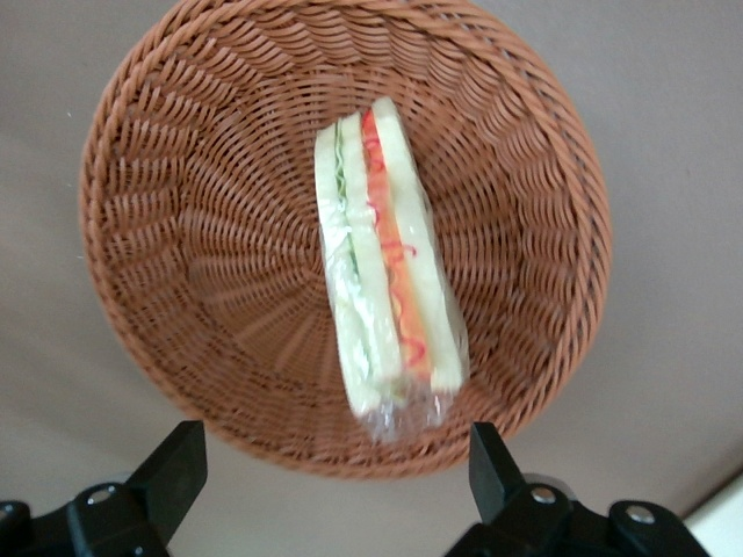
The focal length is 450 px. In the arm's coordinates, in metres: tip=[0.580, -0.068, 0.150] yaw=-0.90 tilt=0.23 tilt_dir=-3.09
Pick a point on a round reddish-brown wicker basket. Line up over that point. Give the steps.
Round reddish-brown wicker basket: at (200, 215)
Spot straight below the gripper: (351, 396)
Gap right in the picture ≈ -0.119 m
Gap up in the picture ≈ 0.048 m
Picture right, in the arm's axes = (cos(yaw), sin(yaw)) = (cos(-0.90), sin(-0.90)) = (0.622, -0.783)
Picture up, in the arm's axes = (-sin(yaw), cos(yaw)) = (0.783, 0.622)
Move = gap right × picture right + gap up × picture up = -0.119 × (0.622, -0.783) + 0.048 × (0.783, 0.622) = (-0.036, 0.123) m
Goal = tip + move = (0.580, -0.068) + (-0.036, 0.123) = (0.544, 0.055) m
Length of the move = √((-0.036)² + 0.123²) = 0.128 m
Lined up already (within 0.02 m)? 0.128 ≥ 0.02, so no
